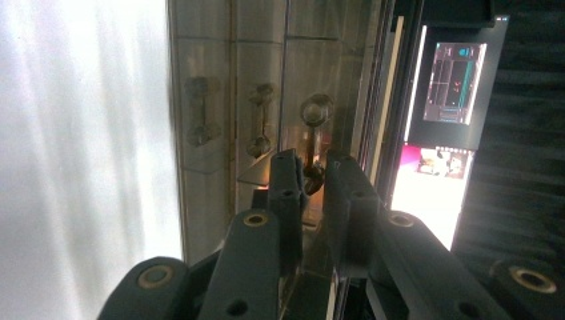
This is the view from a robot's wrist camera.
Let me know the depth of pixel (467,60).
Somewhere near 149.0 centimetres.
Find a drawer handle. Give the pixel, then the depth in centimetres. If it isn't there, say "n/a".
(313,142), 11.7 centimetres
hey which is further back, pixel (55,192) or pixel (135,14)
Pixel (135,14) is further.
